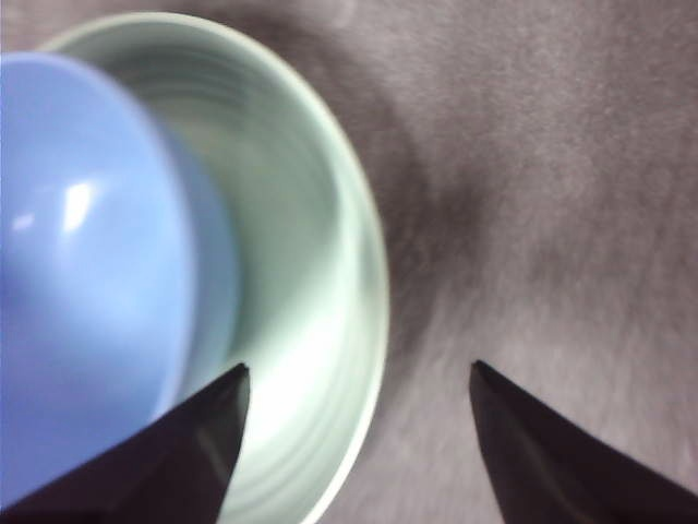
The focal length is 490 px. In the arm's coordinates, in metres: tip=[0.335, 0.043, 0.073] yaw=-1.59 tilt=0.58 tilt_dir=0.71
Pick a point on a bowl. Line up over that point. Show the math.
Bowl: pixel (120, 262)
Going straight down, the gripper lands at: (411, 356)
Error right in the picture ≈ -0.120 m
Error up in the picture ≈ 0.032 m
Picture right, in the arm's axes = (cos(yaw), sin(yaw)) = (cos(-1.59), sin(-1.59)) = (-0.019, -1.000)
Picture up, in the arm's axes = (-sin(yaw), cos(yaw)) = (1.000, -0.019)
Move = error right × picture right + error up × picture up = -0.120 × (-0.019, -1.000) + 0.032 × (1.000, -0.019) = (0.034, 0.119) m
New position = tip + move = (0.335, 0.043) + (0.034, 0.119) = (0.369, 0.162) m
Length of the move = √(0.034² + 0.119²) = 0.124 m
Lined up to begin with (within 0.02 m)? 0.124 ≥ 0.02, so no
